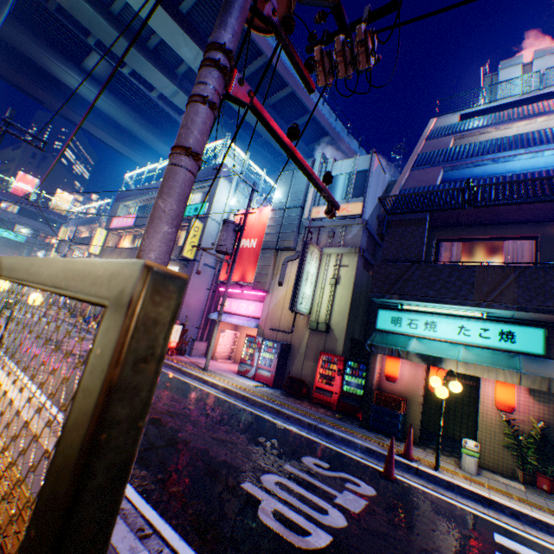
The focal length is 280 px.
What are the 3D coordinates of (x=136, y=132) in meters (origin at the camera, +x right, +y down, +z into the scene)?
(-18.73, -19.30, 36.88)

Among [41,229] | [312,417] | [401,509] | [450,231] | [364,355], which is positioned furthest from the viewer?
[41,229]

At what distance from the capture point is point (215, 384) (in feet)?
35.9

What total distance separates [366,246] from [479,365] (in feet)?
26.4

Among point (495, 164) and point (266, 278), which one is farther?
point (266, 278)

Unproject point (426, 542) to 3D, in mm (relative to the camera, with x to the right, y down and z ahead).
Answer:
(2226, 3955, 4129)

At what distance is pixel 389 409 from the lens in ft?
29.2

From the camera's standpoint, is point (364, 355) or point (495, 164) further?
point (364, 355)

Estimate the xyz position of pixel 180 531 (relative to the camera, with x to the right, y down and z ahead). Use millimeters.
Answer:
(-1135, 2998, 3258)

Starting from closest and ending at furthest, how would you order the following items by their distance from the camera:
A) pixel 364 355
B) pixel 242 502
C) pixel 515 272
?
pixel 242 502
pixel 515 272
pixel 364 355

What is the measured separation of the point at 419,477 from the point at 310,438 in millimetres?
2673

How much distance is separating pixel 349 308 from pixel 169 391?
8.06 meters

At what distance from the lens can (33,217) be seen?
164 feet

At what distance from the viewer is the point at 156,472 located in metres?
4.35

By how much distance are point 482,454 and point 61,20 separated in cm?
4239

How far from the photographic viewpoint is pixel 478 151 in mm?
11055

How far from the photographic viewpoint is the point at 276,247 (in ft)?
52.1

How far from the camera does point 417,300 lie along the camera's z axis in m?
8.46

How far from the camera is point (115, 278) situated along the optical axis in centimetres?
39

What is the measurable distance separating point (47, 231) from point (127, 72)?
124ft

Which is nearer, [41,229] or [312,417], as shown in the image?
[312,417]

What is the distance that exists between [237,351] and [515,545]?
51.7 feet

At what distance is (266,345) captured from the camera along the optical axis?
13.9 metres
